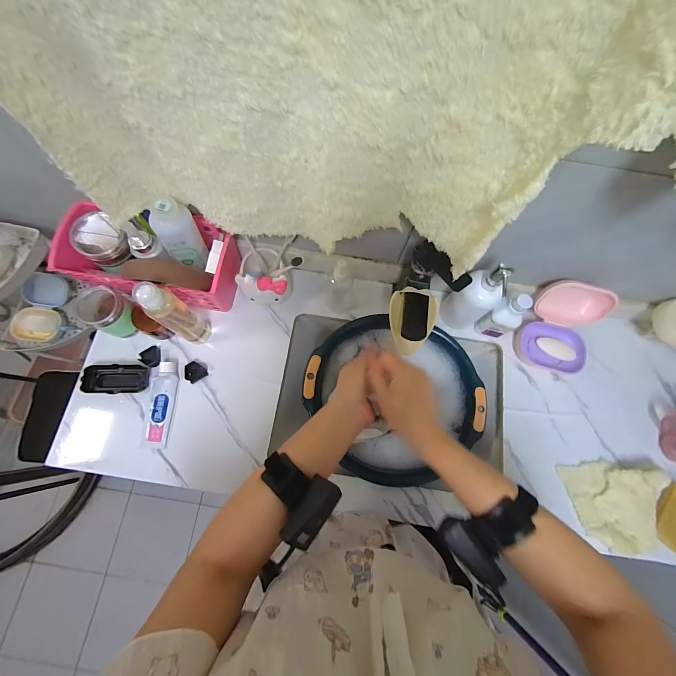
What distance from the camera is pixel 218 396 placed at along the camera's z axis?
0.588 meters

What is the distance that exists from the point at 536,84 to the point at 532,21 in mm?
44

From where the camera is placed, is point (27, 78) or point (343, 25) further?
point (27, 78)

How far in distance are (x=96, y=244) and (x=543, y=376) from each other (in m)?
0.895

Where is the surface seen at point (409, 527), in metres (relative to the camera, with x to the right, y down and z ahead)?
(0.121, 0.319, 0.512)

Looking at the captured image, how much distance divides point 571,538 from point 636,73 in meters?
0.388

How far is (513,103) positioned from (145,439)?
2.258 ft

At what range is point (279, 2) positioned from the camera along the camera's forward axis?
22.5 centimetres

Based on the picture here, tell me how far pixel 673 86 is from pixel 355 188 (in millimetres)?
253

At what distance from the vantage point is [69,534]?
1.294 m

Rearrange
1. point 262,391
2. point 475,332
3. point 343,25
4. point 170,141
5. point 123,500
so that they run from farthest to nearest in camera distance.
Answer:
point 123,500 > point 475,332 > point 262,391 > point 170,141 > point 343,25

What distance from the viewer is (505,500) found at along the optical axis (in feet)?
1.042

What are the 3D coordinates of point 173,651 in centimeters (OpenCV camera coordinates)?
(-12.0, 23.0, 22.3)

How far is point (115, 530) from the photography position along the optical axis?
1333 mm

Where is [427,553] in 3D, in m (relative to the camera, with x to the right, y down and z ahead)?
(0.132, 0.318, 0.451)

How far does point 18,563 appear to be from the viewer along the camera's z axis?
4.023 feet

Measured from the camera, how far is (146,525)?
1.402 metres

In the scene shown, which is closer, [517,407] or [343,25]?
[343,25]

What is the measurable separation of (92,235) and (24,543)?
150.3 centimetres

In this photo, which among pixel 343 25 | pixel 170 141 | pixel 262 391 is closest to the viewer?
pixel 343 25

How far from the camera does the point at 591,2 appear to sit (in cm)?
19.8

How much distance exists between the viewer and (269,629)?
239 mm

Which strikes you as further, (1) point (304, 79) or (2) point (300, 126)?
(2) point (300, 126)
